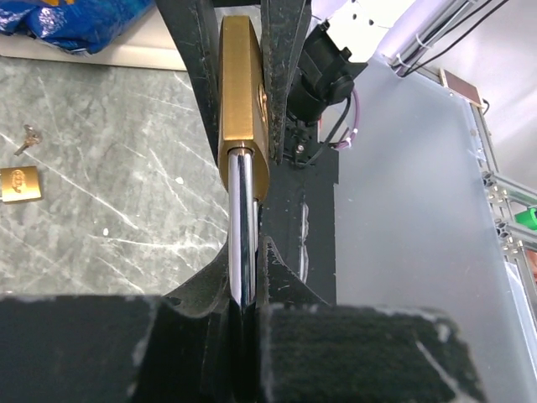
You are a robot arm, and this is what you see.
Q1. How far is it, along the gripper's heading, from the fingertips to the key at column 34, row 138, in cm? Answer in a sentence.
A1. The forward offset of the key at column 34, row 138 from the gripper's fingertips along the gripper's axis is 20.2 centimetres.

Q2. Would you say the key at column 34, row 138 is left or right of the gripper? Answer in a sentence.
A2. Relative to the end effector, the key at column 34, row 138 falls on the left.

